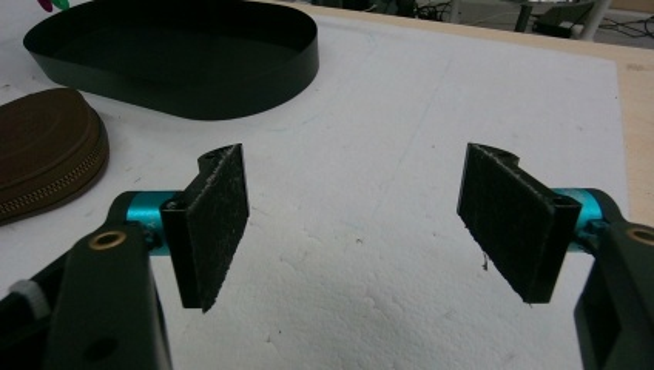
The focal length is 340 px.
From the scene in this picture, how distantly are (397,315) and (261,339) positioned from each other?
0.059 m

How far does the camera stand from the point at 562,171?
0.195 meters

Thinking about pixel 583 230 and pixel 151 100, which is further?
pixel 151 100

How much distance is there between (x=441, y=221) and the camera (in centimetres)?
17.7

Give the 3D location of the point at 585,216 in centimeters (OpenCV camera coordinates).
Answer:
(5.9, 0.7, 7.6)

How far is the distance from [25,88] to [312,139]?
286 mm

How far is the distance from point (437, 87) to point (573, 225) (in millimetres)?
217

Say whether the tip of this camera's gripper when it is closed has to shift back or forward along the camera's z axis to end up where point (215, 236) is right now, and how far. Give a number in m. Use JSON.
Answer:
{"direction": "back", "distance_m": 0.025}

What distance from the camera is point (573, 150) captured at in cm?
20.7

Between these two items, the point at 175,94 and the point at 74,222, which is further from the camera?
the point at 175,94

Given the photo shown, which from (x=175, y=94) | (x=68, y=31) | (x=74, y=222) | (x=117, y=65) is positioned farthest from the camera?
(x=68, y=31)

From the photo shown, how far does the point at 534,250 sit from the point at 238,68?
0.291m

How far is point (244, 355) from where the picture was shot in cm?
13.8

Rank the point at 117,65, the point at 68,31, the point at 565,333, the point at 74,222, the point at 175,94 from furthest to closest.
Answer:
the point at 68,31
the point at 117,65
the point at 175,94
the point at 74,222
the point at 565,333

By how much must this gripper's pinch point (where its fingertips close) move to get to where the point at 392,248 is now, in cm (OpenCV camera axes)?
(2.4, 2.6, 5.6)

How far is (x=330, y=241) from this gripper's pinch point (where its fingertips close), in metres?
0.065

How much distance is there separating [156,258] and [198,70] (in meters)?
0.201

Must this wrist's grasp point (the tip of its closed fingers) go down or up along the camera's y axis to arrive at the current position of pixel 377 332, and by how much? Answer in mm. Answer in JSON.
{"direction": "down", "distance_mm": 56}

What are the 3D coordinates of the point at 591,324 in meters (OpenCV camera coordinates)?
(0.053, 0.028, 0.066)

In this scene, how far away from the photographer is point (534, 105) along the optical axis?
241mm

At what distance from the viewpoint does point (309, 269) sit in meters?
0.163

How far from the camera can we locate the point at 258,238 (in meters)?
0.178

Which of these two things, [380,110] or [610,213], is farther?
[380,110]

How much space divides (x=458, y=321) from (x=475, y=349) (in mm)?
12

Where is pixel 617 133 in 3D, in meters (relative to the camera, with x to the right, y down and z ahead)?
(0.188, -0.033, 0.215)

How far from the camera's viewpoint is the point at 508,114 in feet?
0.773

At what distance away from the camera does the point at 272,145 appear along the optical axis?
0.229m
